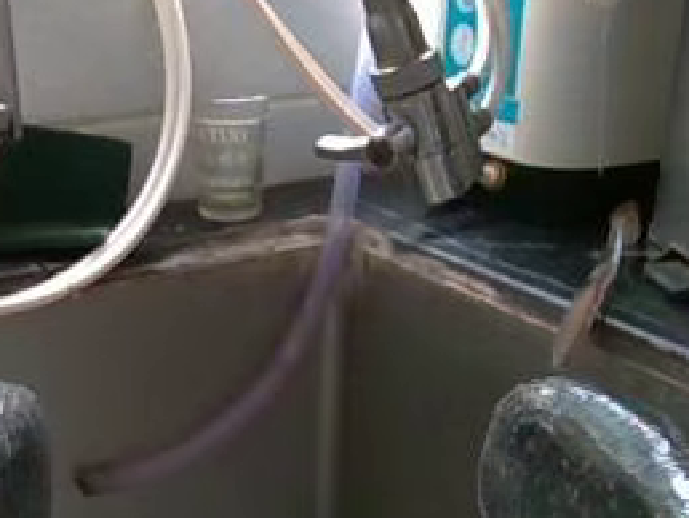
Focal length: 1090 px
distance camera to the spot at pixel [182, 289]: 0.495 m.
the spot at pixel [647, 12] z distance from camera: 0.472 m.
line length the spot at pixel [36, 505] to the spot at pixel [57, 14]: 0.423 m.
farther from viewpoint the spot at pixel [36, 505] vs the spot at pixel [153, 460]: The spot at pixel [153, 460].
